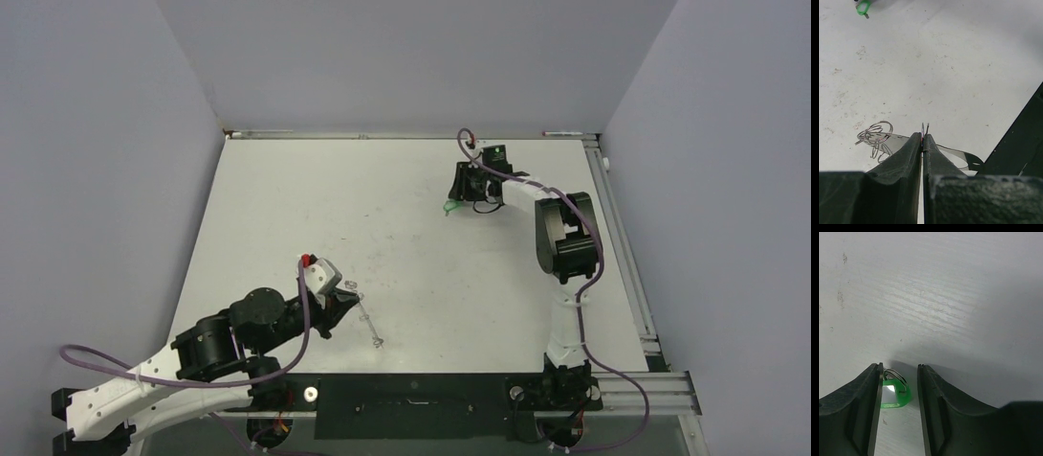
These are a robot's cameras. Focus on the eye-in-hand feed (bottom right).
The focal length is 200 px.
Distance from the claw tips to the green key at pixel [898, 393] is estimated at 20 mm.
